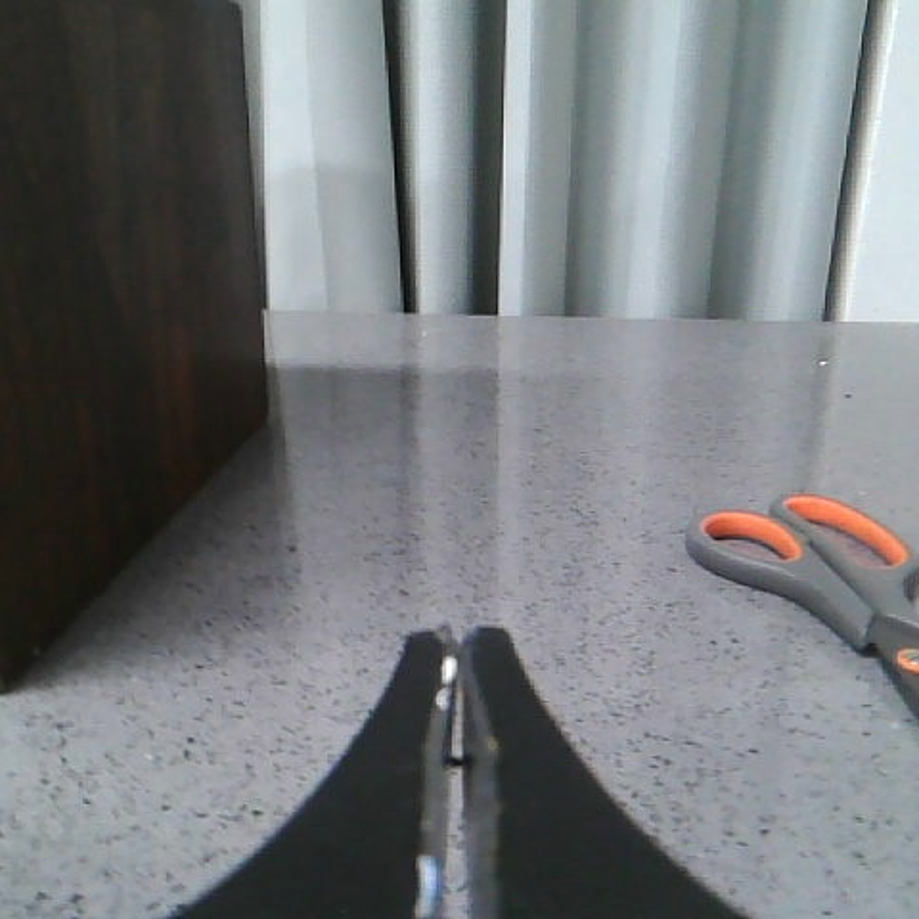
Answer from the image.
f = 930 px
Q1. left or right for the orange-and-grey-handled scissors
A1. right

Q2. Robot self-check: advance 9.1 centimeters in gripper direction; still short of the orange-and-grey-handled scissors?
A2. Yes.

